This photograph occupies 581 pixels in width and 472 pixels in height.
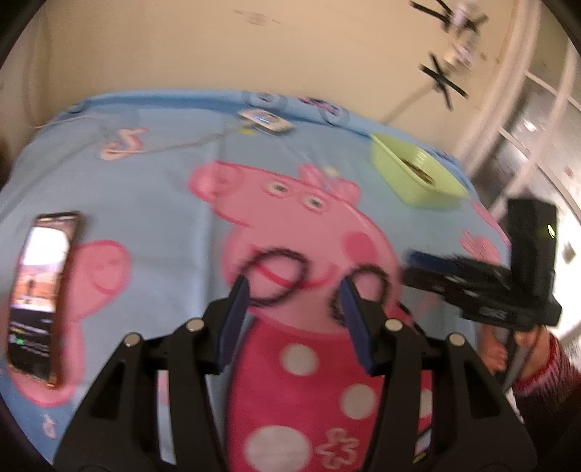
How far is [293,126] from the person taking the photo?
378mm

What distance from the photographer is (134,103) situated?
31.8cm

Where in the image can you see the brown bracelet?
(363, 291)

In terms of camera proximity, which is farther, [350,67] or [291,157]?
[350,67]

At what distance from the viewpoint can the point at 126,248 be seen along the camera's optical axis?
15.2 centimetres

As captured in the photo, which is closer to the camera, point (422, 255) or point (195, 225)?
point (195, 225)

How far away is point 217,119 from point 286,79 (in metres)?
0.178

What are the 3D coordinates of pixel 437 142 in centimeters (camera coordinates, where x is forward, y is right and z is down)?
(58.5, 47.5, -29.1)

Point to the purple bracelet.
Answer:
(276, 278)

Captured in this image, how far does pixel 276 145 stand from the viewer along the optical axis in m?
0.332

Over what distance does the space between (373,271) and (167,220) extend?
202 millimetres

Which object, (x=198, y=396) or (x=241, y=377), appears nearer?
(x=198, y=396)

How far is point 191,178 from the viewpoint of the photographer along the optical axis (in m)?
0.230

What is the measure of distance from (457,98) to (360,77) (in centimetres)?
36.0

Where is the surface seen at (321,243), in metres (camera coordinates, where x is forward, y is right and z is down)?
(0.216, 0.027, 0.013)

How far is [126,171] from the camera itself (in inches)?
8.31

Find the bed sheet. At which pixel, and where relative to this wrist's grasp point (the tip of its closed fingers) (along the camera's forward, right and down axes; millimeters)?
(163, 217), offset (54, -120, -47)

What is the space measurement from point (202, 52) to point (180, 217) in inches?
14.42

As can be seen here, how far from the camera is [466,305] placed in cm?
12.1

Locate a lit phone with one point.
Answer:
(42, 294)

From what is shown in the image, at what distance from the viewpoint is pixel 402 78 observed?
1.375 ft

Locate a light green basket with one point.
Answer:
(418, 170)
